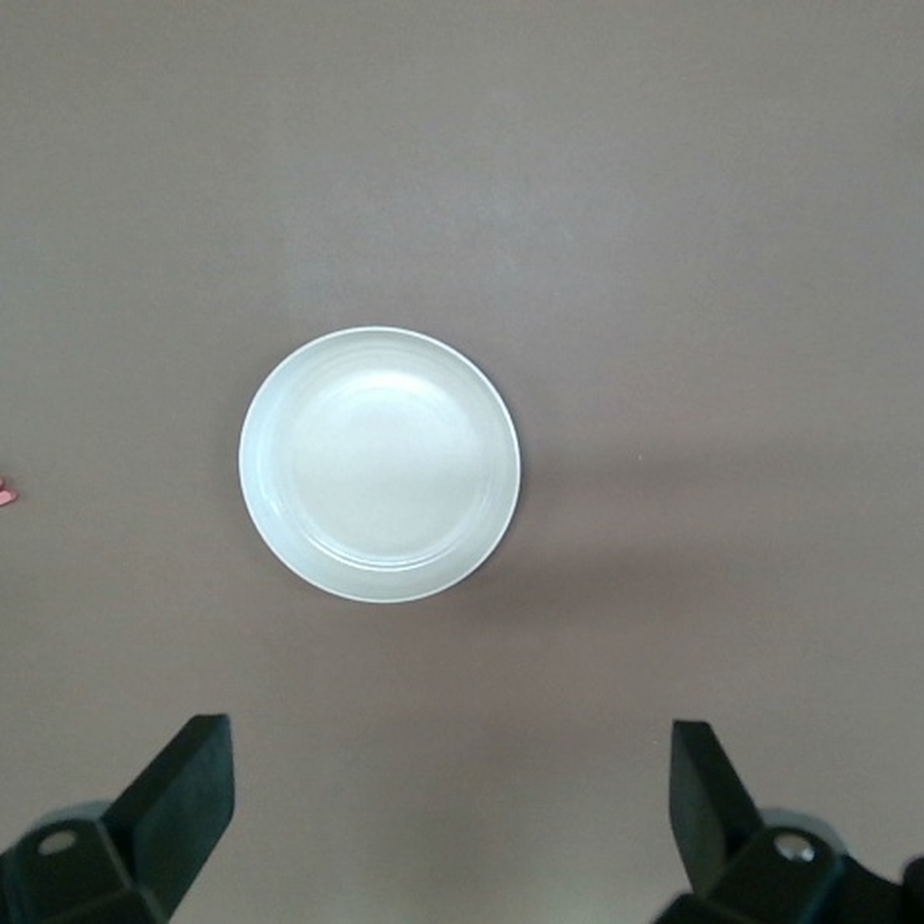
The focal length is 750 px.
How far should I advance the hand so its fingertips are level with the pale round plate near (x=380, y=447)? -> 38.4 cm
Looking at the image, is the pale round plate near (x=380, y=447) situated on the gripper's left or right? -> left
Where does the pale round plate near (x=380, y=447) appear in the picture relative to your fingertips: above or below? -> above
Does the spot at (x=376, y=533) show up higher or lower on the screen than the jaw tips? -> higher
